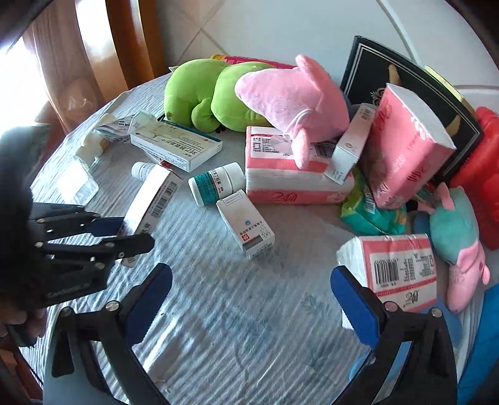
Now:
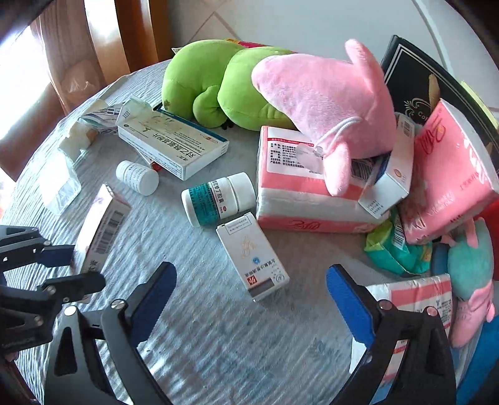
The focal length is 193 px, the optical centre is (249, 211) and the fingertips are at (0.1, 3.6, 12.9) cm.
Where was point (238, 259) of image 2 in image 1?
[234, 223]
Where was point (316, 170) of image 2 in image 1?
[287, 152]
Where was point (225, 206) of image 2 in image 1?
[222, 187]
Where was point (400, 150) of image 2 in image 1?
[355, 129]
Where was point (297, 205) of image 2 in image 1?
[275, 180]
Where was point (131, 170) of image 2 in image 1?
[146, 168]
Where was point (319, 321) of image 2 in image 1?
[307, 277]
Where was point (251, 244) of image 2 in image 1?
[243, 211]
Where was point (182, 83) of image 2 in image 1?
[181, 98]
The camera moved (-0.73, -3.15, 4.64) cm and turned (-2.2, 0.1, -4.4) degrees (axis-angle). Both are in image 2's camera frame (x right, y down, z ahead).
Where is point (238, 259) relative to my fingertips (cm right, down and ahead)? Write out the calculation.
In image 1: (234, 223)
Lens distortion: small
Corrected for the turn = (234, 223) rotated by (2.2, -0.1, 4.4) degrees = (233, 214)
Parallax in y = 214 − 259 = -45 px
Pixels from centre = 214 − 211 = 3 px
Depth = (focal length × move down − pixels from centre × move ahead) ÷ parallax = (193 × (-3.15) − 3 × 4.64) ÷ (-45) = (-607.95 − 13.92) ÷ (-45) = -621.87 ÷ (-45) = 13.8 cm
Right of the camera ≈ -0.7 cm
Down from the camera ≈ 3.6 cm
From the fingertips = (right, down, depth) − fingertips = (-0.7, 3.6, 13.8) − (0.1, 3.6, 12.9) = (-0.8, 0.0, 0.9) cm
Is that point where the fingertips would close? maybe
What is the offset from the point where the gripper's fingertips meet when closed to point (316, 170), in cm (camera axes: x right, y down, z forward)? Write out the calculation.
In image 1: (287, 152)
Lens distortion: small
Corrected for the turn = (287, 152) rotated by (2.2, -0.1, 4.4) degrees = (292, 147)
Parallax in x = 292 − 316 = -24 px
Pixels from centre = 292 − 249 = 43 px
Depth = (focal length × move right − pixels from centre × move ahead) ÷ parallax = (193 × (-0.73) − 43 × 4.64) ÷ (-24) = (-140.89 − 199.52) ÷ (-24) = -340.41 ÷ (-24) = 14.2 cm
Right of the camera ≈ 5.3 cm
Down from the camera ≈ -3.2 cm
From the fingertips = (right, down, depth) − fingertips = (5.3, -3.2, 14.2) − (0.1, 3.6, 12.9) = (5.2, -6.8, 1.3) cm
Is that point where the fingertips would close? no
